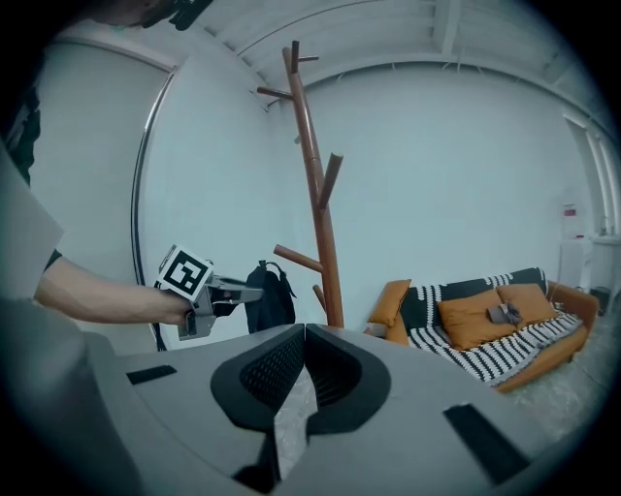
Next: depth of the point at [374, 205] minus depth of the low peg at [296, 259]. [centimeters] Digits only.
Answer: 78.3
From where this photo was taken, how far away is the coat stand at [319, 224]? [centimeters] Digits only.
Answer: 24.2
Checking: how far is the point at [308, 194] from my camera right now? [centimeters] Digits only.
Answer: 118.5
Depth of the point at [382, 307] from the viewer? [centimeters] Digits only.
Answer: 83.5
Need the farther of the point at [270, 144] and the point at [231, 328] from the camera.
Answer: point at [270, 144]
